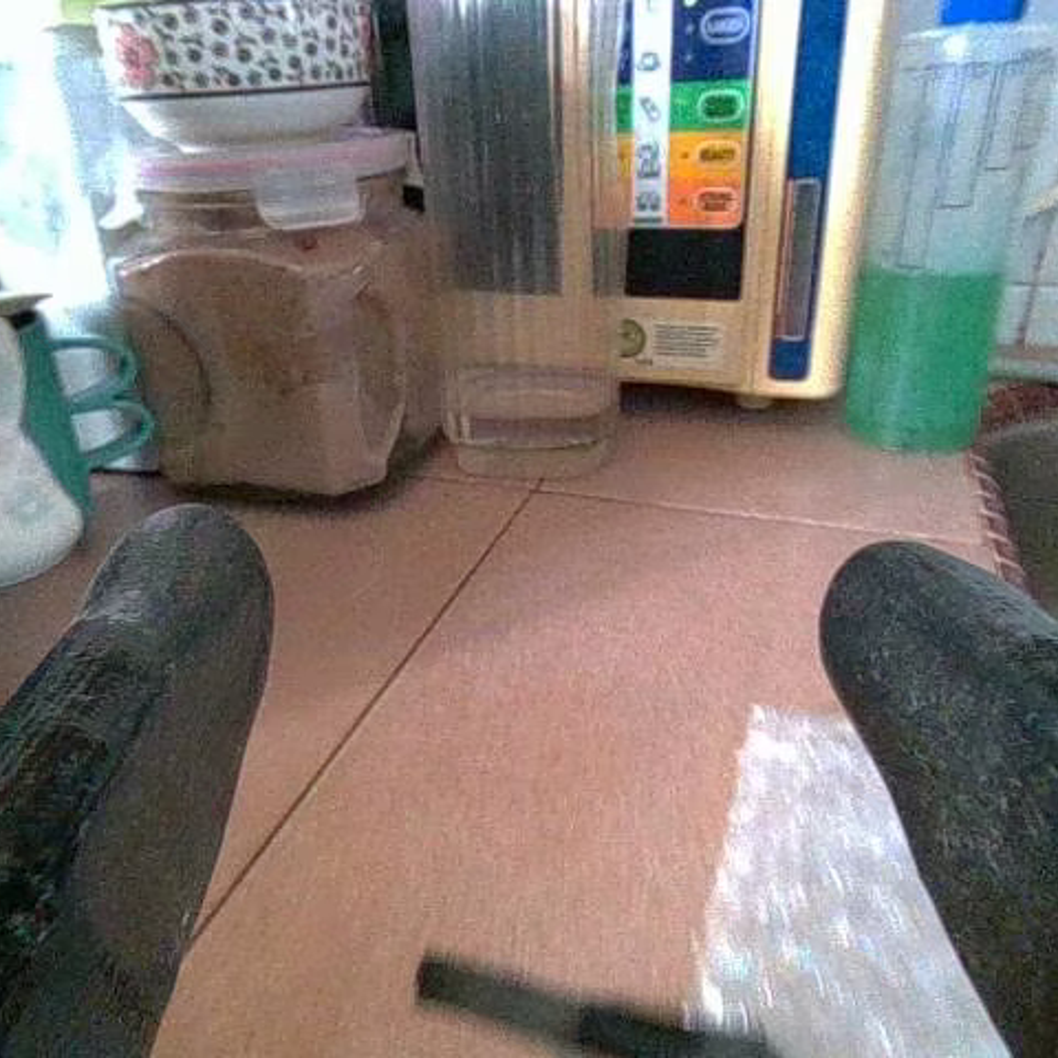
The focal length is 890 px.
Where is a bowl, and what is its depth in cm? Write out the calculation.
Location: (208, 71)
Endpoints: (109, 74), (369, 74)
Size in the image = 369 - 109 = 260 px
Real size ≈ 9.7 cm
Depth = focal length · real size / size in the image = 890 · 9.7 / 260 = 33.2 cm
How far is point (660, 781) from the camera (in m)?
0.239
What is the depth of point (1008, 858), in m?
0.071
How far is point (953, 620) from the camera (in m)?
0.083
